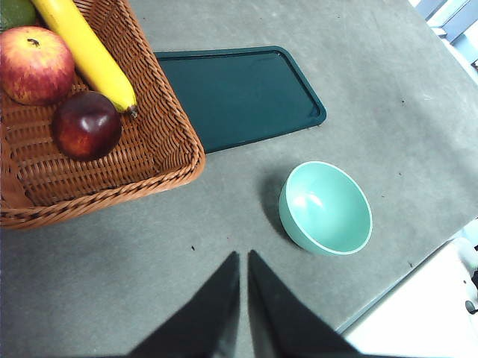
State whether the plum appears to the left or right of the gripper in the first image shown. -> Left
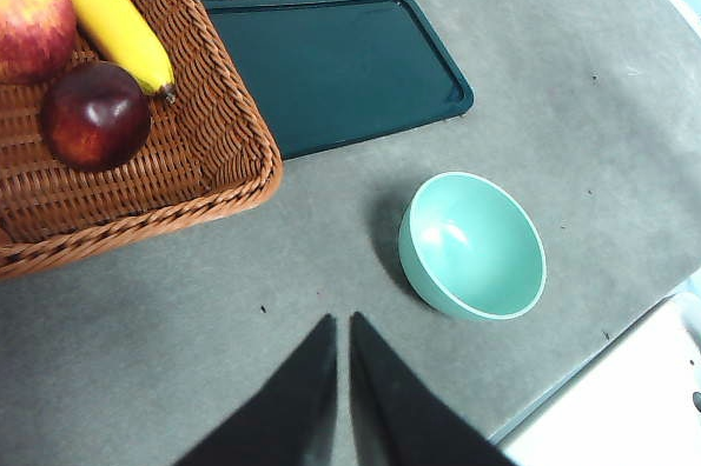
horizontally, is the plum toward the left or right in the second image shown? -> Left
